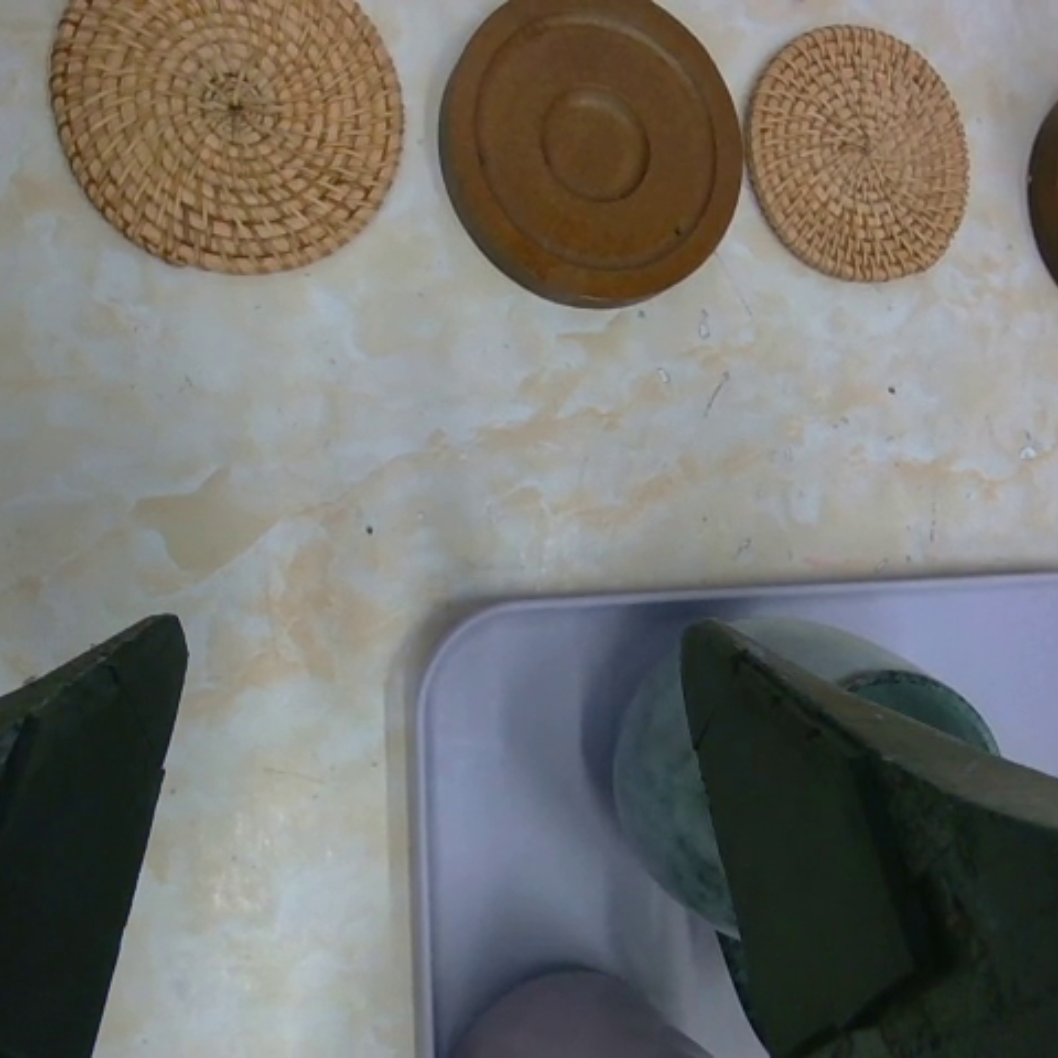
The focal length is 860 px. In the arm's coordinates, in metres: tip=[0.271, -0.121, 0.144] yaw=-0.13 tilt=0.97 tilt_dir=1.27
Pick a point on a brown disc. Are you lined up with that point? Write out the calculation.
Brown disc: at (591, 146)
Spot straight below the gripper: (337, 621)
Offset right in the image ≈ 0.083 m
Offset up in the image ≈ 0.161 m
Image right, in the arm's axes = (cos(yaw), sin(yaw)) = (cos(-0.13), sin(-0.13)) = (0.992, -0.130)
Image up, in the arm's axes = (-sin(yaw), cos(yaw)) = (0.130, 0.992)
Move = offset right * image right + offset up * image up = 0.083 * (0.992, -0.130) + 0.161 * (0.130, 0.992) = (0.103, 0.149) m
New position = tip + move = (0.271, -0.121) + (0.103, 0.149) = (0.374, 0.028) m
Length of the move = sqrt(0.103^2 + 0.149^2) = 0.181 m
Lined up (within 0.02 m)? 0.181 >= 0.02, so no
